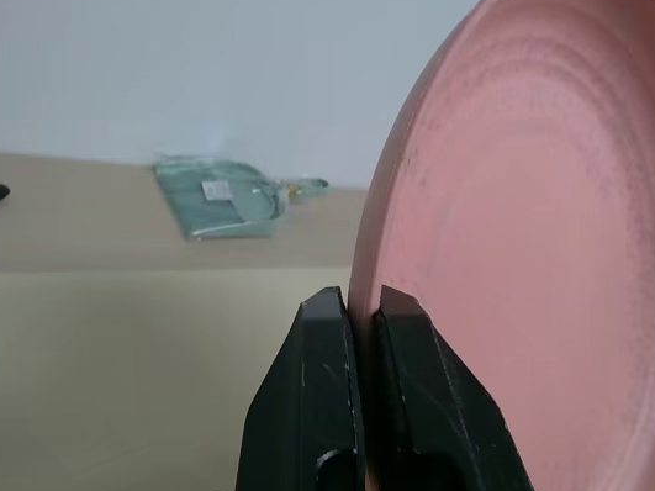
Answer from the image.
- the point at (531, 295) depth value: 15.8 cm
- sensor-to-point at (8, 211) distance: 40.1 cm
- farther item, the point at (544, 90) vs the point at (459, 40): the point at (544, 90)
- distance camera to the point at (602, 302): 18.8 cm
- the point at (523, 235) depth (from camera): 15.6 cm
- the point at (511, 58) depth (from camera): 14.2 cm
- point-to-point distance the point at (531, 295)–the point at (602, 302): 5.0 cm
